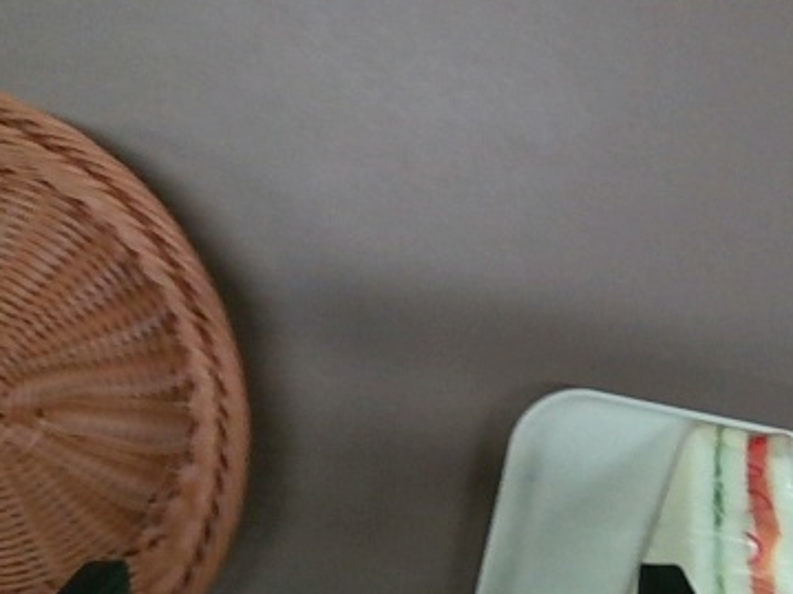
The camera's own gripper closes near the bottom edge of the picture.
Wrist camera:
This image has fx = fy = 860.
**Question:** How far forward along the gripper's pointing direction does the sandwich at (736,539) sit relative to the gripper's fingertips? [metres]
**Answer:** About 0.200 meters

**Question:** Please say if the sandwich at (736,539) is on the left or right of the tool.
**Answer:** Right

